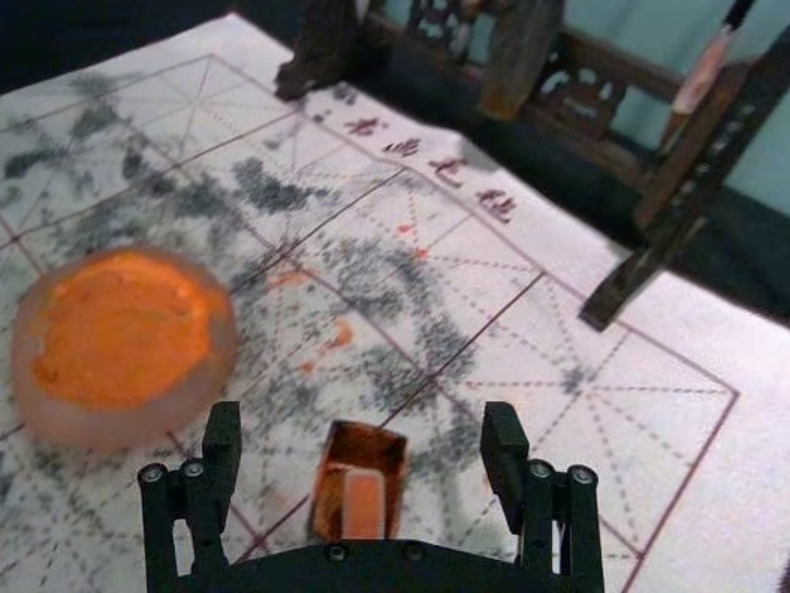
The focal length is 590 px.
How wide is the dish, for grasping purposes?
The real width of the dish is roughly 0.090 metres.

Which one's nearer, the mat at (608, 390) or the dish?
Out of the mat and the dish, closest to the camera is the dish.

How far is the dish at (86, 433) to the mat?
As the crow flies, the dish to the mat is 0.220 metres.

